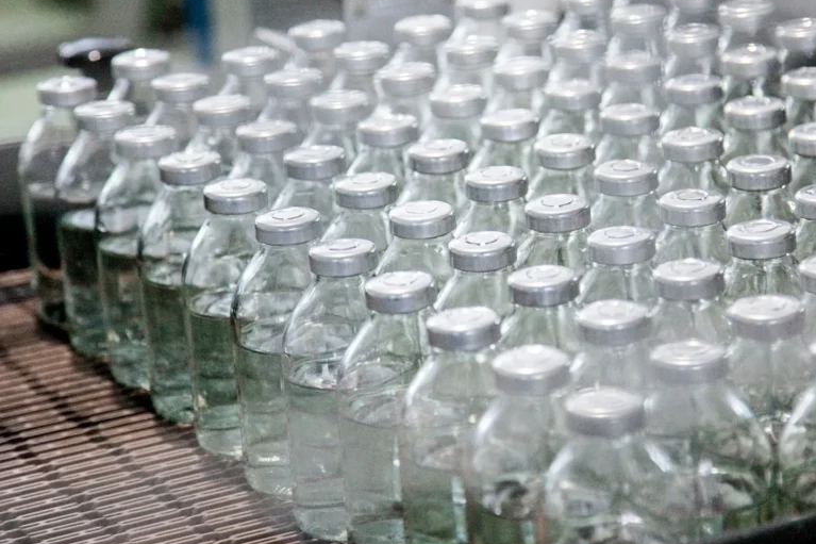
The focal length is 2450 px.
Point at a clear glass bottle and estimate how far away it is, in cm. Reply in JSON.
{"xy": [318, 381], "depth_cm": 110.4}
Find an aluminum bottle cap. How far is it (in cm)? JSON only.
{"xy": [532, 371], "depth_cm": 93.9}
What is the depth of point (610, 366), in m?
1.003
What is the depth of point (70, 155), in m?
1.405
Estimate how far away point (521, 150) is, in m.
1.275
